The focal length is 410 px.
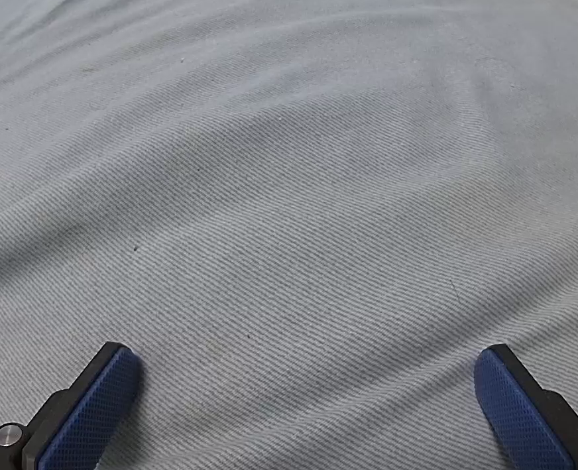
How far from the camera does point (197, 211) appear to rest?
13.4 centimetres

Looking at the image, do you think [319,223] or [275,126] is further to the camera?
[275,126]

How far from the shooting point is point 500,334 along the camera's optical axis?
100 mm

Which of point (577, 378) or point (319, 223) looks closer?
point (577, 378)

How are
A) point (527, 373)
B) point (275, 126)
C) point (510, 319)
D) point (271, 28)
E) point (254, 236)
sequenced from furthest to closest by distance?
point (271, 28) > point (275, 126) > point (254, 236) > point (510, 319) > point (527, 373)

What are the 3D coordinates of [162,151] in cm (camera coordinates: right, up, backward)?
(-4.9, 3.2, -15.1)

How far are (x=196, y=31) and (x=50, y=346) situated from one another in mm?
184

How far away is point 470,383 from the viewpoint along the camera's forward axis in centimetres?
9.5

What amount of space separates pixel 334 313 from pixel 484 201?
6.5 centimetres

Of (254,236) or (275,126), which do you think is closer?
(254,236)

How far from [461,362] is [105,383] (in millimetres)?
90

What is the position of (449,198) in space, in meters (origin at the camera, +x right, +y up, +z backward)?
(0.053, 0.012, -0.128)

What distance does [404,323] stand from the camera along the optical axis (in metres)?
0.10

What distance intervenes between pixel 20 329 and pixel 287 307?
0.09m

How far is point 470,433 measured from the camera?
8.8cm

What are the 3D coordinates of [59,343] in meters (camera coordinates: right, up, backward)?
(-0.070, -0.033, -0.108)

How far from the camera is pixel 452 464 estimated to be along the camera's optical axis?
84 mm

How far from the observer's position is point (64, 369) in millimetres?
103

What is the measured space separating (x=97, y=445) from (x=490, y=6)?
29.9 centimetres

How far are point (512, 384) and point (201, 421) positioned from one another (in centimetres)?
7.6

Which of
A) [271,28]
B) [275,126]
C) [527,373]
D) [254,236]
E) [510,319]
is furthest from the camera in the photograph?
[271,28]

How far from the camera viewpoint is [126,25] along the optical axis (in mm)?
233

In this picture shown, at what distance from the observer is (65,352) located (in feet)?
0.35
